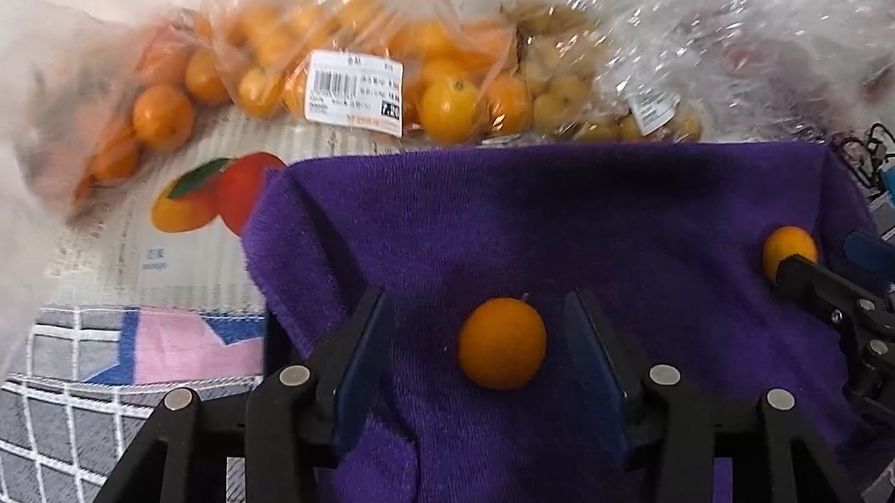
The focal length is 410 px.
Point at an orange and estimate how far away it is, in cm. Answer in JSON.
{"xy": [503, 338], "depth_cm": 13.7}
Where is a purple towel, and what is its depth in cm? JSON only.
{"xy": [465, 489], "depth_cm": 12.4}
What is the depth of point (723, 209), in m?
0.20
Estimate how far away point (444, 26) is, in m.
0.20
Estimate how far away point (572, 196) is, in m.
0.18
